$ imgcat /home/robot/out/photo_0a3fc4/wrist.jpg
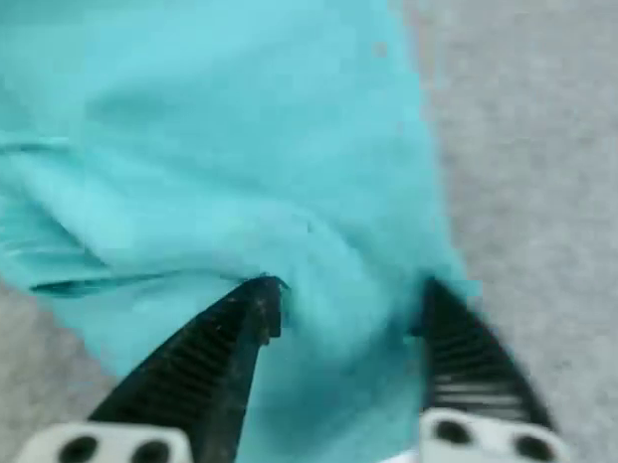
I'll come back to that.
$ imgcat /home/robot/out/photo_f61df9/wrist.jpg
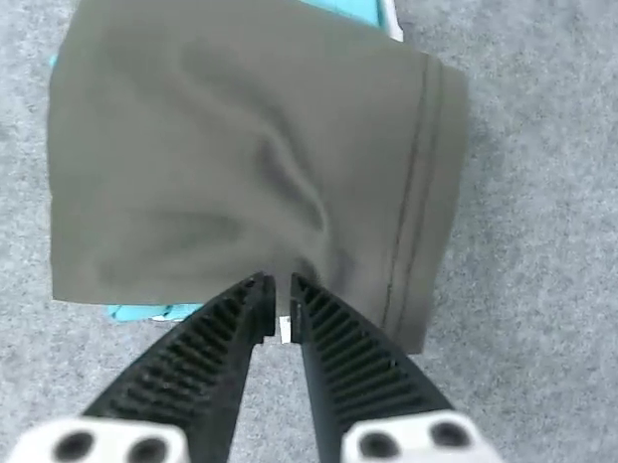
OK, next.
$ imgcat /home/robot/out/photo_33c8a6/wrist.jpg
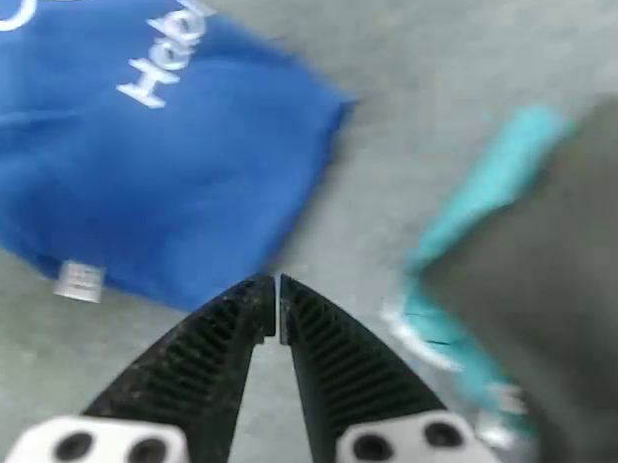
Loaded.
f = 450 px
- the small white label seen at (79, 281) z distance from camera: 9 in.
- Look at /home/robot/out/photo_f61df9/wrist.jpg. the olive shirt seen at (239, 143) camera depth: 6 in.
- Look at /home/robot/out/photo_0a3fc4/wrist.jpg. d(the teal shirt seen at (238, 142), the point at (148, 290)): 2 in.
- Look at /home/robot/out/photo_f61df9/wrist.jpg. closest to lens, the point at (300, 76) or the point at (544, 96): The point at (300, 76).
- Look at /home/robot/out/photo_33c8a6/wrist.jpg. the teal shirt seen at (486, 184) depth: 9 in.
